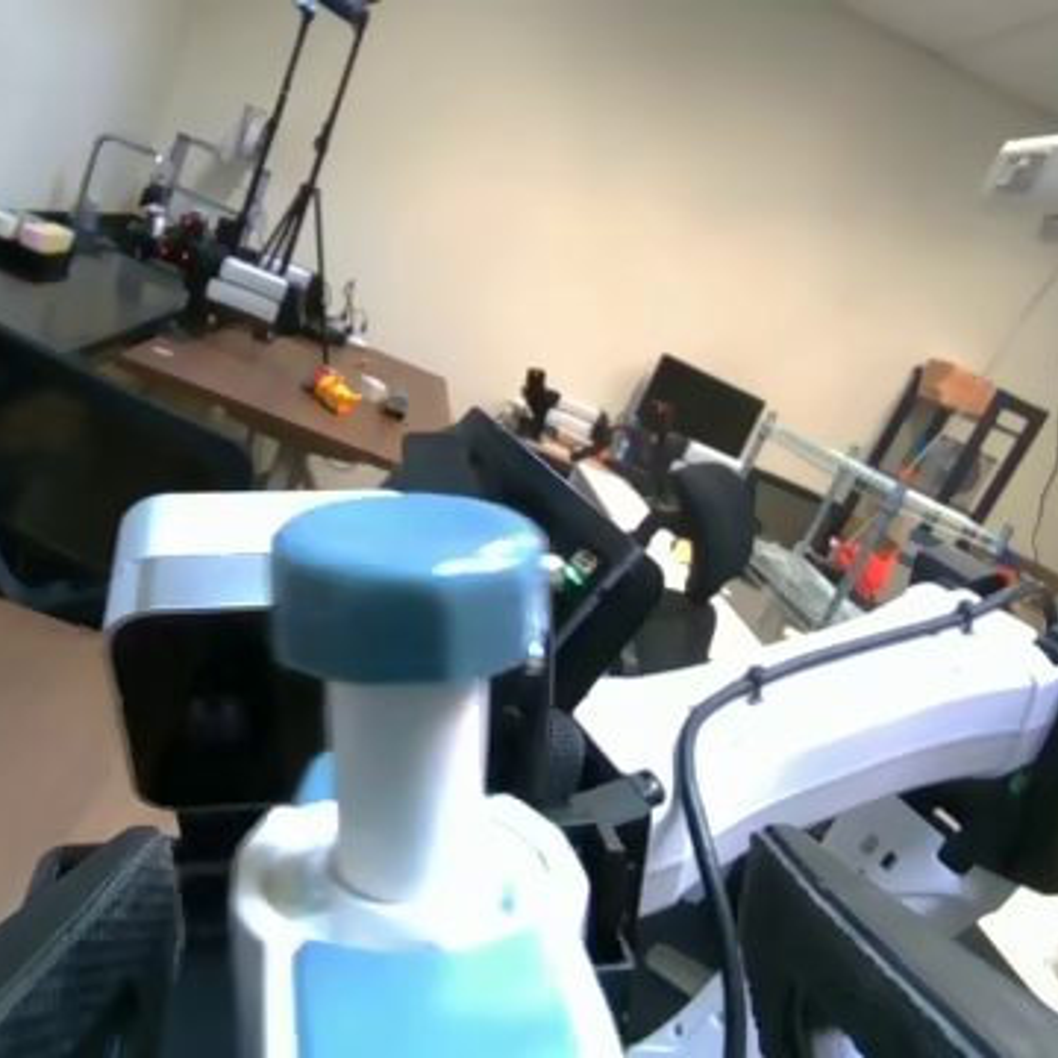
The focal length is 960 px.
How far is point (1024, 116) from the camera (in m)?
3.67
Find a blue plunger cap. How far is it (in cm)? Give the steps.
Location: (407, 571)
Opposite edges: (274, 589), (548, 589)
Size in pixels = 548 - 274 = 274 px
True size ≈ 1.8 cm
Depth = focal length * true size / size in pixels = 960 * 1.8 / 274 = 6.3 cm
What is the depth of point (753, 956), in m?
0.07
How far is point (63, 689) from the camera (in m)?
0.87
